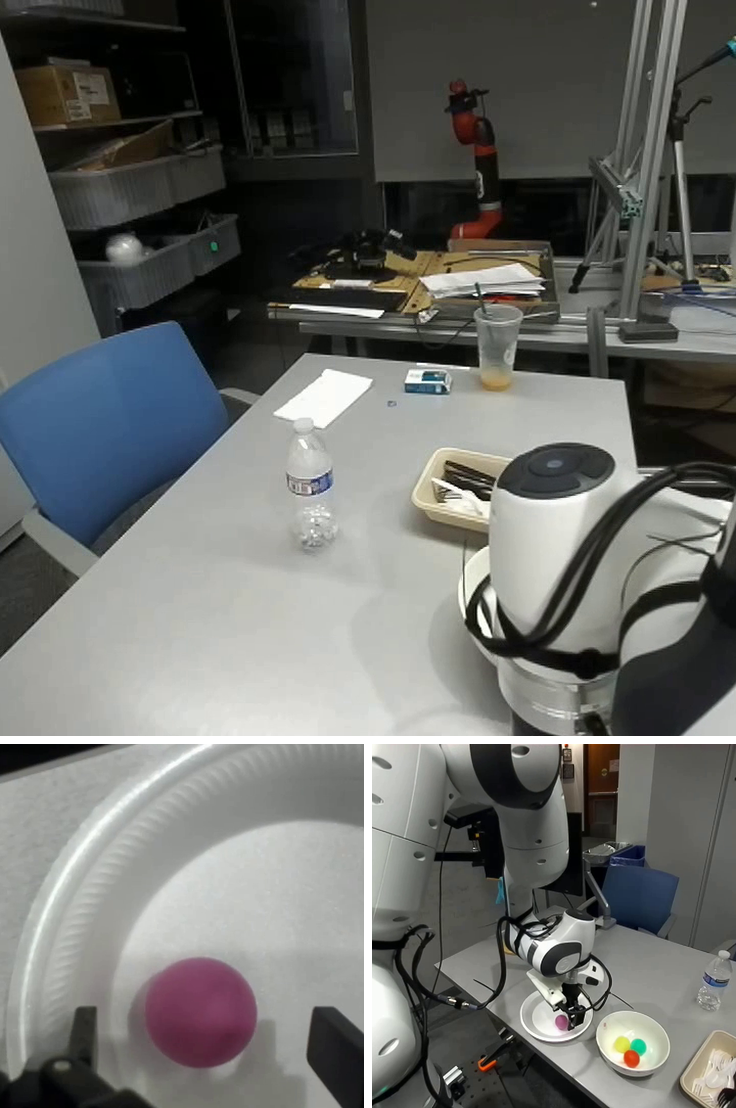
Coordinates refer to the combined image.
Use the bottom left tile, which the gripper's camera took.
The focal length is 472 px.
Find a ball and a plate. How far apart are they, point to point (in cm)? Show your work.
Ball: pixel (200, 1011), depth ≈ 17.0 cm
Plate: pixel (309, 876), depth ≈ 18.8 cm
Offset in the image plane ≈ 7.0 cm
Depth offset = 18.8 - 17.0 = 1.8 cm
Straight-line distance = sqrt(offset in the image plane^2 + depth offset^2) = sqrt(7.0^2 + 1.8^2) = 7.2 cm
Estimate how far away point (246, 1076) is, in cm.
20.4
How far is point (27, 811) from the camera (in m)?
0.180
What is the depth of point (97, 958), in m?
0.179
